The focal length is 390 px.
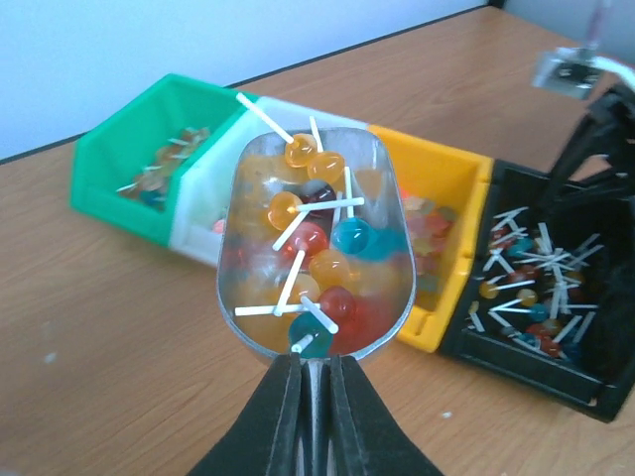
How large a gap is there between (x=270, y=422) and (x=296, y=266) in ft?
0.210

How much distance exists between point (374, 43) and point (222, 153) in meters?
0.438

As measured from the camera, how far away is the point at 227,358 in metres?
0.311

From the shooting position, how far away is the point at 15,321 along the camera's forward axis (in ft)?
1.080

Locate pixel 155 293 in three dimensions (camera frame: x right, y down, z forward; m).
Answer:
(-0.143, 0.048, 0.349)

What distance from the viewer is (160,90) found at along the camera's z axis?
0.451 metres

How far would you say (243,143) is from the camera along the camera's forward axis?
1.307 feet

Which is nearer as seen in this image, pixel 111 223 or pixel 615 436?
pixel 615 436

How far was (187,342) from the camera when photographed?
12.58 inches

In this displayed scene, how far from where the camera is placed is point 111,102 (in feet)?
1.713

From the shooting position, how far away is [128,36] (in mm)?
478

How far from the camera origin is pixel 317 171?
13.8 centimetres

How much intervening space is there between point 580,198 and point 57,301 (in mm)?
481

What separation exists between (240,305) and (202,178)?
10.43 inches

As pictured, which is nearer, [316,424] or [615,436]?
[316,424]

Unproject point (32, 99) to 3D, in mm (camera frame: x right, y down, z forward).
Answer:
(-342, -171, 467)

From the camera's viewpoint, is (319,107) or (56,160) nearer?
(56,160)

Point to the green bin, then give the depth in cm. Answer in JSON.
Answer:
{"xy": [107, 171], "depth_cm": 41.5}

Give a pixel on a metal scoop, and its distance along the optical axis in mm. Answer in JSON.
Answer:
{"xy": [382, 171], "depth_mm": 137}
